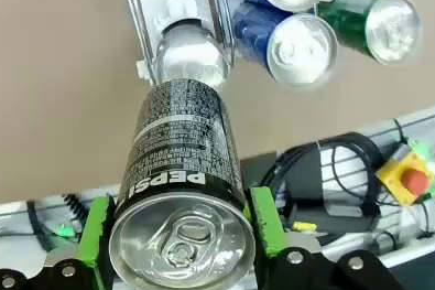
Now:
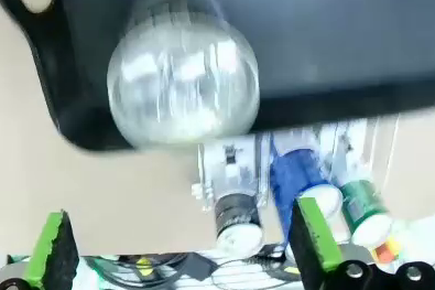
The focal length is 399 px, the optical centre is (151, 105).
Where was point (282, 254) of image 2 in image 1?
[286, 202]
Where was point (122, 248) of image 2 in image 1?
[63, 184]
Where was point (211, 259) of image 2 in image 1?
hidden
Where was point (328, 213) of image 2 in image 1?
out of view
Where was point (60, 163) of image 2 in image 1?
out of view
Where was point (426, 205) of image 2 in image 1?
out of view
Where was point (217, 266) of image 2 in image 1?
hidden
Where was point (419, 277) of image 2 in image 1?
on the gripper
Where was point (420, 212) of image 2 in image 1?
out of view
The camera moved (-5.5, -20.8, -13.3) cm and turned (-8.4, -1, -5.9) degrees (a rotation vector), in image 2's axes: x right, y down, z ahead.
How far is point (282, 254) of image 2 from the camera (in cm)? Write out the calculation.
Match in image 1: (286, 202)
Lens distortion: too large to triangulate
Estimated depth ≈ 73.8 cm
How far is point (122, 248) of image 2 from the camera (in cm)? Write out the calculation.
Match in image 1: (63, 184)
Lens distortion: too large to triangulate
Estimated depth ≈ 59.4 cm
